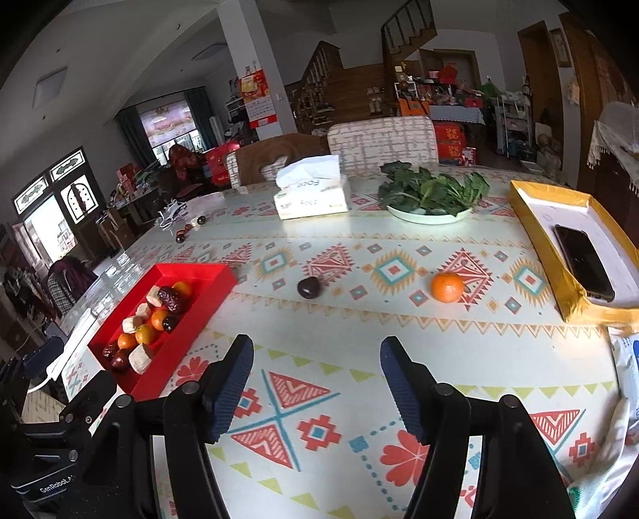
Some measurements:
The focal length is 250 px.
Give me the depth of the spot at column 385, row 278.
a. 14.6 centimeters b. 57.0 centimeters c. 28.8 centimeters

c

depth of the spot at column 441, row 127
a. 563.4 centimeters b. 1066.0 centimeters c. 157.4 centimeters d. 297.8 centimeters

c

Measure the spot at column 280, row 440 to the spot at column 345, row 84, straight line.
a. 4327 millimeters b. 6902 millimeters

a

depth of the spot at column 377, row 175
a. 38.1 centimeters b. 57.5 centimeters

b

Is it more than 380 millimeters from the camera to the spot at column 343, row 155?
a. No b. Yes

b

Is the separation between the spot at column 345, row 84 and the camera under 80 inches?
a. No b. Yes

a

